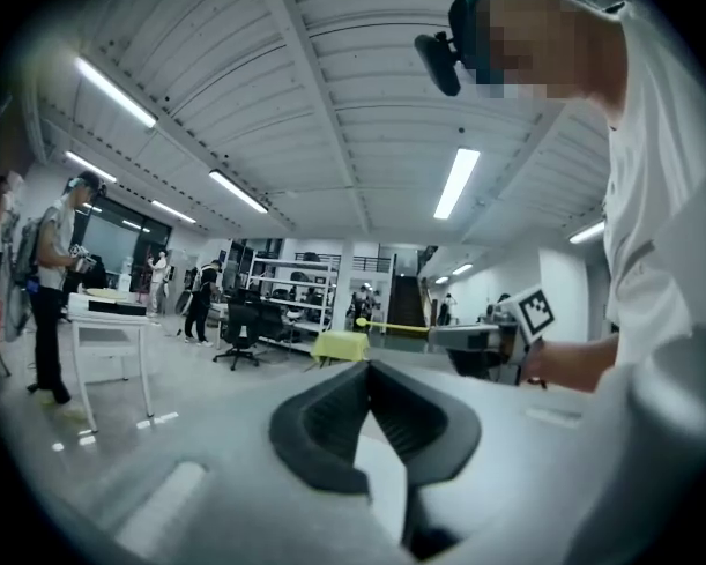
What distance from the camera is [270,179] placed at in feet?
8.14

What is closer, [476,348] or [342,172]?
[476,348]

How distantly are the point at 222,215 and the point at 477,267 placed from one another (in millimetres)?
7144

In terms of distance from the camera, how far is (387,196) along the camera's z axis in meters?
2.66

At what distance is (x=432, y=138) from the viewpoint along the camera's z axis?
141.3 cm

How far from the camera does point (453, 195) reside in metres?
1.73

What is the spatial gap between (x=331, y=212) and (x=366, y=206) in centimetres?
80.4

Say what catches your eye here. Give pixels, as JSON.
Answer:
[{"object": "spoon", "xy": [384, 325]}]

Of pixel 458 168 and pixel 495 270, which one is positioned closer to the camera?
pixel 458 168

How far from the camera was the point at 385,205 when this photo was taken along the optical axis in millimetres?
2910

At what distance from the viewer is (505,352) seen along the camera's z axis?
194 mm

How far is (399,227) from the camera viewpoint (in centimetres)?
362.3

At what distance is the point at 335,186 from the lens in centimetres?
260.0

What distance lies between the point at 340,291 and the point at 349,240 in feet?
3.87

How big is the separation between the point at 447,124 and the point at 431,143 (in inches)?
11.88

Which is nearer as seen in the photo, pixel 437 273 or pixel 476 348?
pixel 476 348

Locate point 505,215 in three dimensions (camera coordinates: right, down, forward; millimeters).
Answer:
(2662, -1164, 2308)

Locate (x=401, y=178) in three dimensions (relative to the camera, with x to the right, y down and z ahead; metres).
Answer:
(0.675, -1.469, 2.170)
